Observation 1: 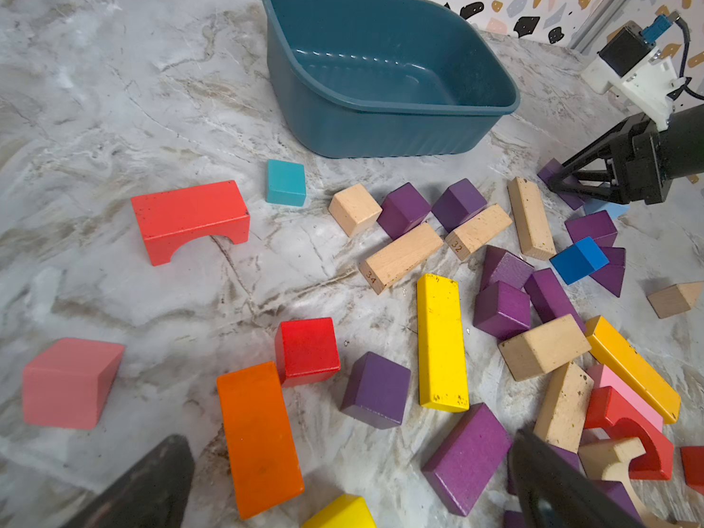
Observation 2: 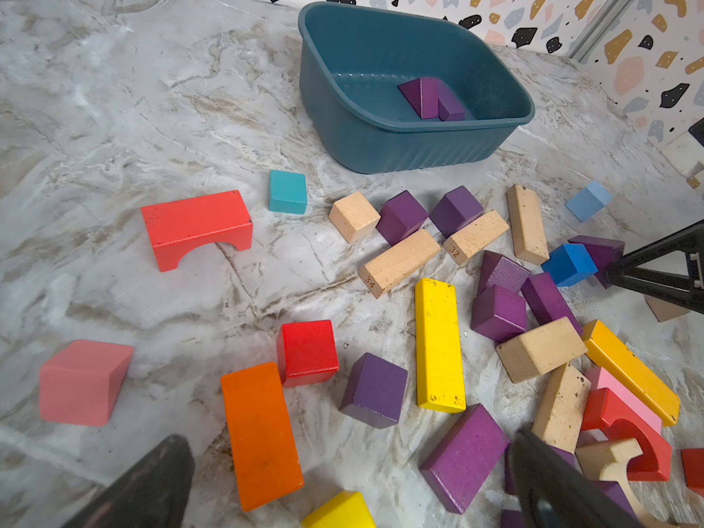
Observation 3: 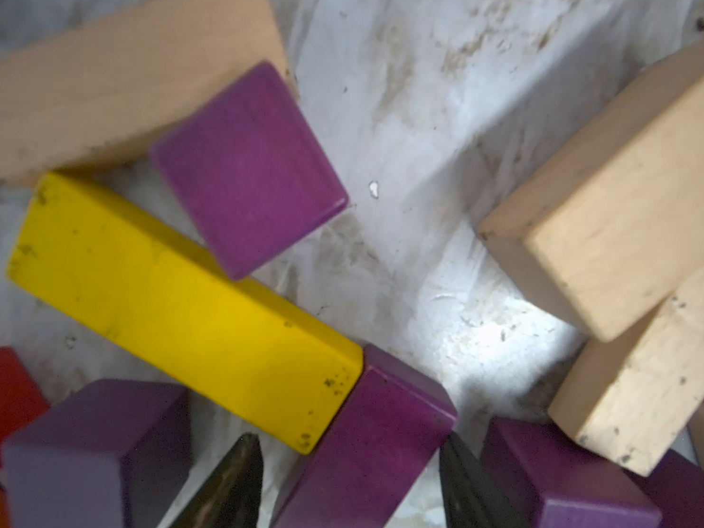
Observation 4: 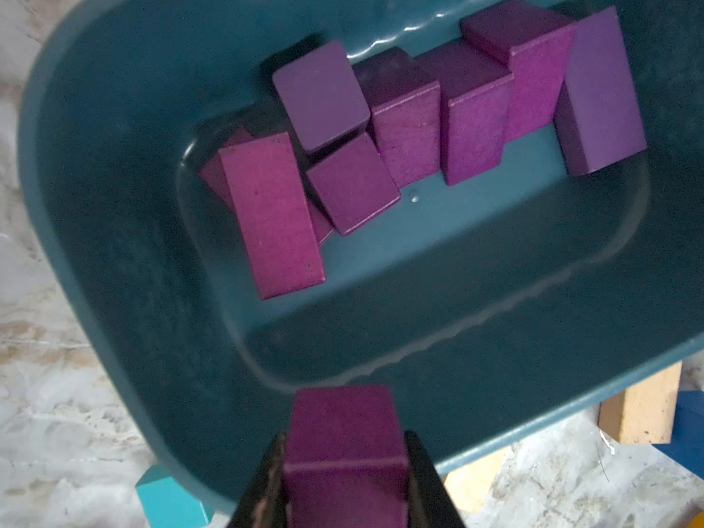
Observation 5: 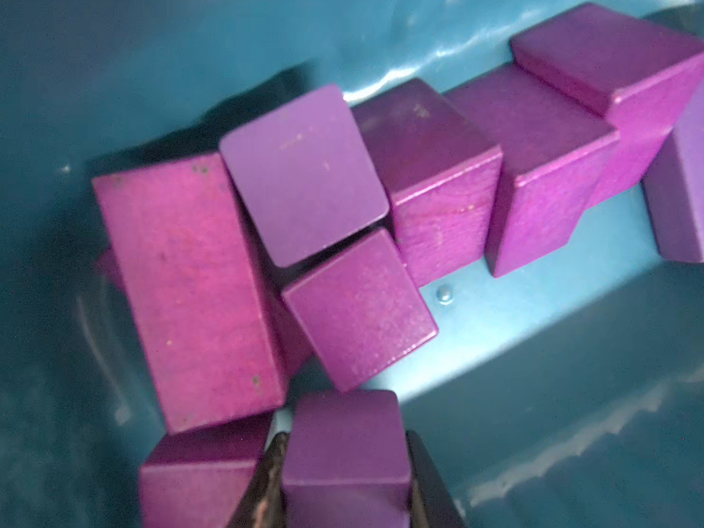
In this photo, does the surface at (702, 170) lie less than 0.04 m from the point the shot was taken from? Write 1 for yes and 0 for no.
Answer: 0
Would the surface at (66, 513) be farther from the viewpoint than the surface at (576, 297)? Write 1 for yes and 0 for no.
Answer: 0
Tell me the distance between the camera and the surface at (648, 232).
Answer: around 0.111 m
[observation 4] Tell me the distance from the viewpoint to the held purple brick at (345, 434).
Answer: around 0.077 m
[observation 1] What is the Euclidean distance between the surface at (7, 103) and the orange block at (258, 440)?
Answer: around 0.257 m
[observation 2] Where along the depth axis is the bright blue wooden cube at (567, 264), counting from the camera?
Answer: around 0.297 m
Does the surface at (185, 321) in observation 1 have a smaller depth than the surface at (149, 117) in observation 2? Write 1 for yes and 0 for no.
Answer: 1
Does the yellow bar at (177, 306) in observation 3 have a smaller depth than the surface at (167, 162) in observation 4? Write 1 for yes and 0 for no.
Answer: 1
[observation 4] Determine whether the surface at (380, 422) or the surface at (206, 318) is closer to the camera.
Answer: the surface at (380, 422)
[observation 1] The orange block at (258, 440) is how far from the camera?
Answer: around 0.149 m
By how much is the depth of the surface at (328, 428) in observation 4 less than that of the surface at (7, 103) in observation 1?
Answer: 0.129 m
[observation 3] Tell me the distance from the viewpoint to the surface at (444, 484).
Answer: around 0.092 m
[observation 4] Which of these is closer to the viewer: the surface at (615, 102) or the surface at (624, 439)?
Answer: the surface at (615, 102)
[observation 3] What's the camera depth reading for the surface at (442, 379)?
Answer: around 0.096 m
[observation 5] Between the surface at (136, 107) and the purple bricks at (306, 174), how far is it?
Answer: around 0.046 m
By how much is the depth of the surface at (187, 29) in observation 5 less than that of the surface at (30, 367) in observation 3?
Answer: 0.030 m
